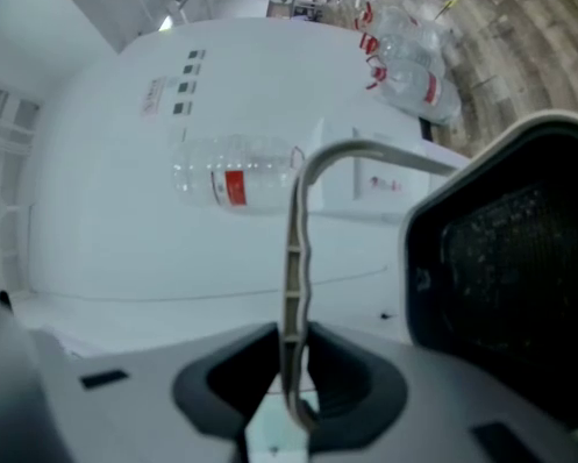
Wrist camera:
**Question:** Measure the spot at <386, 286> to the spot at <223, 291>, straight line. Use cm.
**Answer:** 81.2

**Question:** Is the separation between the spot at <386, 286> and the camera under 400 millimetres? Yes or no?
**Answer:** no

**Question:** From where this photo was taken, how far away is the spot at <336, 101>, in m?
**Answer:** 0.766

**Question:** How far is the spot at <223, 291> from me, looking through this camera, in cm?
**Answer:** 76.4

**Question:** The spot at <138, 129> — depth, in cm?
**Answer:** 68.4

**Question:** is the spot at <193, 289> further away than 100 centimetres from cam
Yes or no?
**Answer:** no

